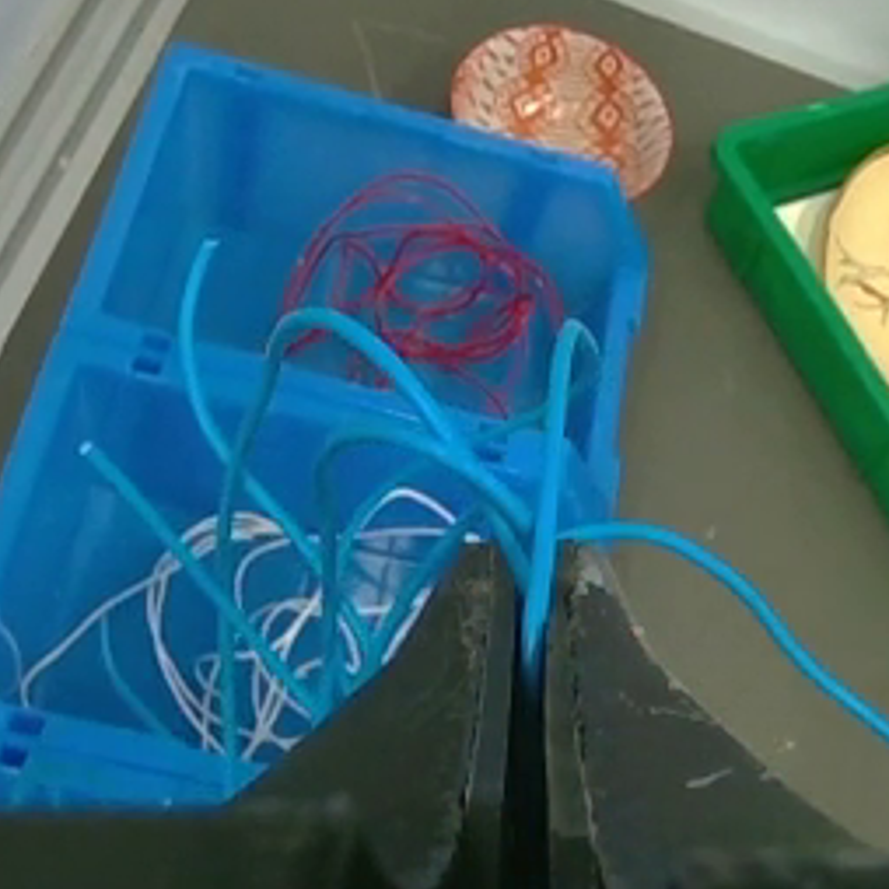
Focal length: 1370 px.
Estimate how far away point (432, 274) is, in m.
0.685
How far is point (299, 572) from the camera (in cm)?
61.0
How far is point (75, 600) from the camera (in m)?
0.583
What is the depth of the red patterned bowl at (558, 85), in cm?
72.0
